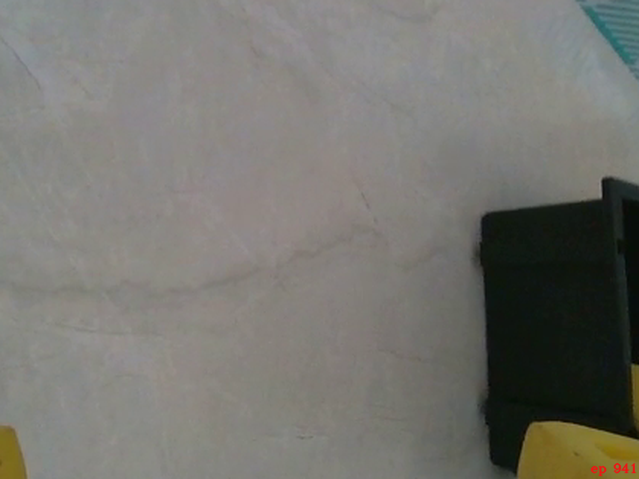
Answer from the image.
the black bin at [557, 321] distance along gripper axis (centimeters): 19
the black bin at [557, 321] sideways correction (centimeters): 15 right
